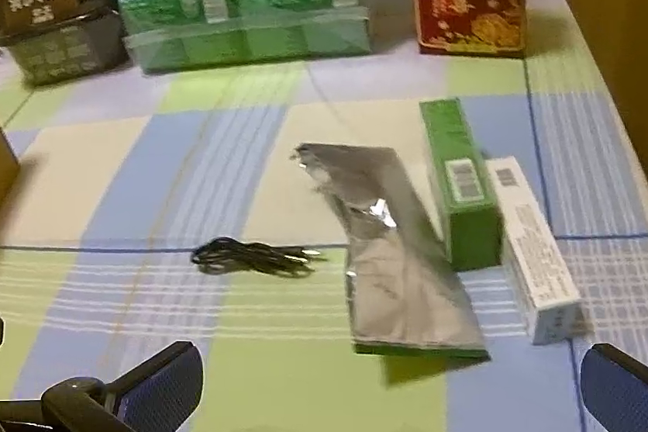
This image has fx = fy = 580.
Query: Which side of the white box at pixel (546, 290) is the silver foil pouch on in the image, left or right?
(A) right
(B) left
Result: (B) left
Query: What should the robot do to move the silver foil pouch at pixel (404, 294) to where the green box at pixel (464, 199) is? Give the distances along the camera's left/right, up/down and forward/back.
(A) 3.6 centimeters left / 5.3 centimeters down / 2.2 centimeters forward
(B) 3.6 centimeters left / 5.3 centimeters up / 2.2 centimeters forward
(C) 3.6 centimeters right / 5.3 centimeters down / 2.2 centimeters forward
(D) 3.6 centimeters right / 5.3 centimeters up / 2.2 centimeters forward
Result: (D) 3.6 centimeters right / 5.3 centimeters up / 2.2 centimeters forward
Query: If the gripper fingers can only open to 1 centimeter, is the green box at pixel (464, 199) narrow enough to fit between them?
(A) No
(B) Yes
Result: (A) No
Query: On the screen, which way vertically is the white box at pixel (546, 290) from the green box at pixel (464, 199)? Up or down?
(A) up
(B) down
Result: (B) down
